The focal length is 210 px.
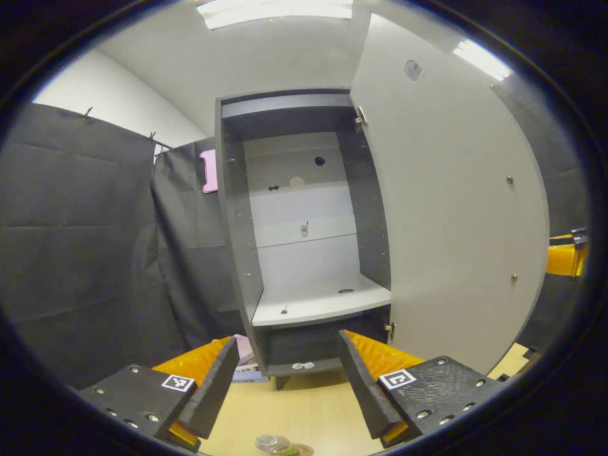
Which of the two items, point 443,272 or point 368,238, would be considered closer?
point 443,272

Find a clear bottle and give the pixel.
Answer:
[272, 443]

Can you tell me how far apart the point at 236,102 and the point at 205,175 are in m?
0.760

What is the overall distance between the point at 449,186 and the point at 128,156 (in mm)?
1396

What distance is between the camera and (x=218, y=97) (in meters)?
0.406

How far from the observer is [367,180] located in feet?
1.753

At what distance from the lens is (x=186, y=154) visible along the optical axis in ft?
3.501

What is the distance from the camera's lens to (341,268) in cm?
72.3

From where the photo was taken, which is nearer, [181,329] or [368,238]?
[368,238]

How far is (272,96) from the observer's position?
1.401 ft

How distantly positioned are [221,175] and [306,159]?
0.408 meters

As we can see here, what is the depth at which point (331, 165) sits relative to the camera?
28.53 inches

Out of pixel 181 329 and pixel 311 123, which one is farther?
pixel 181 329

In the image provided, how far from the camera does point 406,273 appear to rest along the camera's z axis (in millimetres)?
380

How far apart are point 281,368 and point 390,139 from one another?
26.91 inches

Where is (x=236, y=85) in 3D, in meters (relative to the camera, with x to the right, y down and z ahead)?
(-0.690, -1.847, 1.664)

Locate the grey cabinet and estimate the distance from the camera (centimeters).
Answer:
[239, 253], 44.3 centimeters

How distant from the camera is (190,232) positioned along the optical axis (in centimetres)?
96.3

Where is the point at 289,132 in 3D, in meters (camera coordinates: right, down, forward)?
(-0.045, -0.398, 0.670)
